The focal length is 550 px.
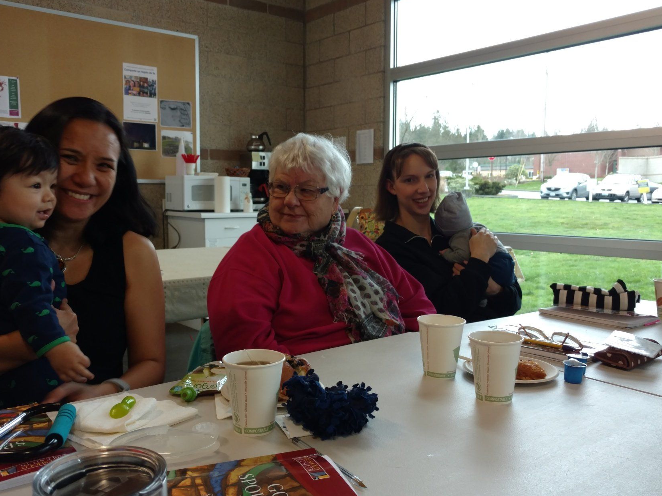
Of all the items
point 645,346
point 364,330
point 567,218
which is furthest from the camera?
point 567,218

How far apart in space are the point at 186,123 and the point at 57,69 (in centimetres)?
108

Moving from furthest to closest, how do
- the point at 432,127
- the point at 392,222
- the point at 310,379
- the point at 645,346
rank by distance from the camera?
the point at 432,127
the point at 392,222
the point at 645,346
the point at 310,379

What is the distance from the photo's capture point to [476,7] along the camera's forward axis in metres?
4.16

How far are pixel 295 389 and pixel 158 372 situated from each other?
2.23ft

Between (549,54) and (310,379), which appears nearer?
(310,379)

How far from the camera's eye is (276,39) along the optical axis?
5273 mm

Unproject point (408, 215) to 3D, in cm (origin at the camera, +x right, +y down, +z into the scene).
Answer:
(34, -14, 242)

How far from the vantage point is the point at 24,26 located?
154 inches

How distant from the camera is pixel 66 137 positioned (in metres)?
1.36

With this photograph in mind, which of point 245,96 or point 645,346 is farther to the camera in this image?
point 245,96

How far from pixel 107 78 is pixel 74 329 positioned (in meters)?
3.60

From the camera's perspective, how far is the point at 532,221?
394 centimetres

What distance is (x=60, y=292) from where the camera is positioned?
1.30 meters

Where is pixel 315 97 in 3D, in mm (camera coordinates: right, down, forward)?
(-152, -1456, 5355)

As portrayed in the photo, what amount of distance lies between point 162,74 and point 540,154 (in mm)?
3061

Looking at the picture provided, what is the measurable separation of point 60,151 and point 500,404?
3.84 ft

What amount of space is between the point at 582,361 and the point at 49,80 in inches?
163

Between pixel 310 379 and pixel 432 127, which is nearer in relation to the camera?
pixel 310 379

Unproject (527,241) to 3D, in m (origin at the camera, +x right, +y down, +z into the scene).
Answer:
(1.38, -0.04, 3.93)

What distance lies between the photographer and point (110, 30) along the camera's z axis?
14.1 feet

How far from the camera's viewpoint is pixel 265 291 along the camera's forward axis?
1515 mm

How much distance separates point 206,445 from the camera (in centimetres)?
82
